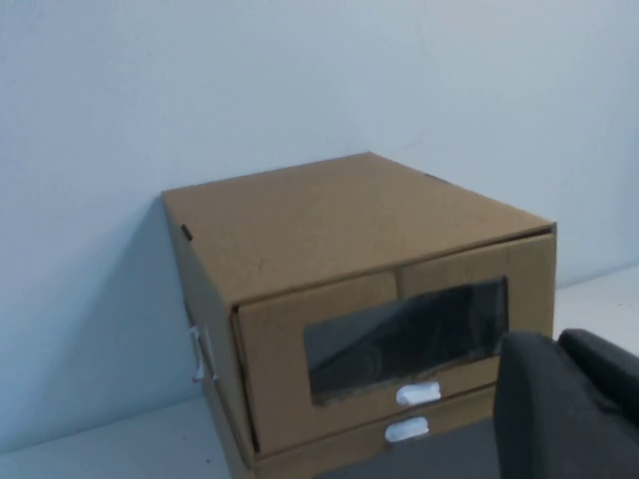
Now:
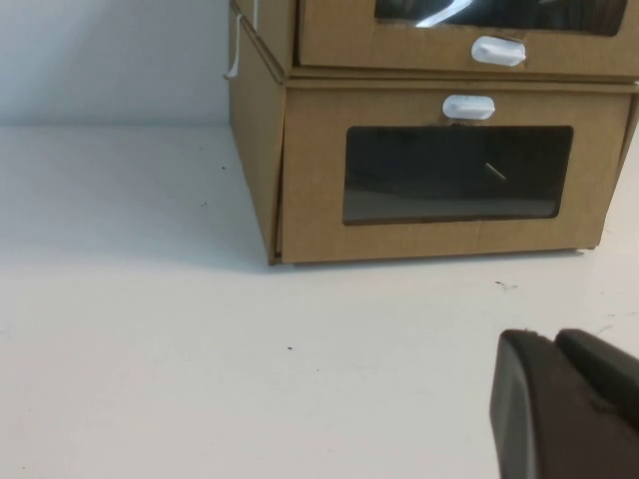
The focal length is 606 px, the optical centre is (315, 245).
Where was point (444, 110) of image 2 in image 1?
[387, 438]
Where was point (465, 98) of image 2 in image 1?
[402, 424]
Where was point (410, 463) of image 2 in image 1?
out of view
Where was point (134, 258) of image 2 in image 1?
out of view
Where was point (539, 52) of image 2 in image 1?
[450, 381]
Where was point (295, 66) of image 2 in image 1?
[257, 453]
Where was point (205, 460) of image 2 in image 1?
out of view
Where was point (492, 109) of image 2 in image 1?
[427, 426]
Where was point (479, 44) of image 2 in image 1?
[401, 394]
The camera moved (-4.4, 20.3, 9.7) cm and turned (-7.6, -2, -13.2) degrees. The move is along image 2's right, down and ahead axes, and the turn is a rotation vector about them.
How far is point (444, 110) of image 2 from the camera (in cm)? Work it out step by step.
In image 1: (387, 438)
Lens distortion: small
With the camera's turn undone = (387, 438) rotated by (7.6, 2, 13.2) degrees = (370, 367)
Disparity in y = 367 - 110 = 257 px
Pixels from centre = 367 - 245 = 122 px
Depth = (focal length * move down - pixels from centre * move ahead) / disparity = (606 * 20.3 - 122 * 9.7) / 257 = (12301.8 - 1183.4) / 257 = 11118.4 / 257 = 43.3 cm
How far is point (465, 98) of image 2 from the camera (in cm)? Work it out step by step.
In image 1: (402, 424)
Lens distortion: small
With the camera's turn undone = (402, 424) rotated by (7.6, 2, 13.2) degrees = (387, 358)
Disparity in y = 358 - 98 = 260 px
Pixels from centre = 358 - 245 = 113 px
Depth = (focal length * move down - pixels from centre * move ahead) / disparity = (606 * 20.3 - 113 * 9.7) / 260 = (12301.8 - 1096.1) / 260 = 11205.7 / 260 = 43.1 cm
